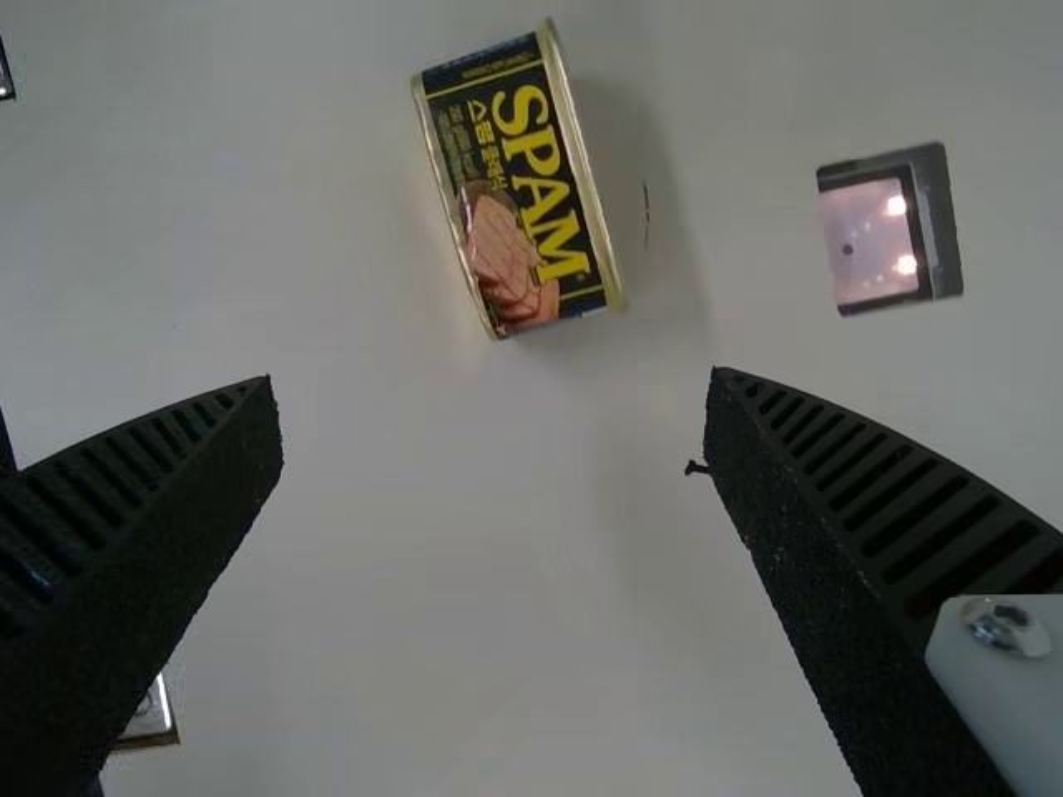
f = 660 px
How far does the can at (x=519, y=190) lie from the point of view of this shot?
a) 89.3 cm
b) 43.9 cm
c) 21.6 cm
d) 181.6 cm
c)
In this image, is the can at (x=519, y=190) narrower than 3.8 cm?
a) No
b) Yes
a)
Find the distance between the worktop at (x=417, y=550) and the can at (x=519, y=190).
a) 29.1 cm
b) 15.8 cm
b)
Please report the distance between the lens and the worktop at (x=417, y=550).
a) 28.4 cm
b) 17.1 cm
a)
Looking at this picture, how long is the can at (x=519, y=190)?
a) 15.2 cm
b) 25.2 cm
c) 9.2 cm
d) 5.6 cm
c)
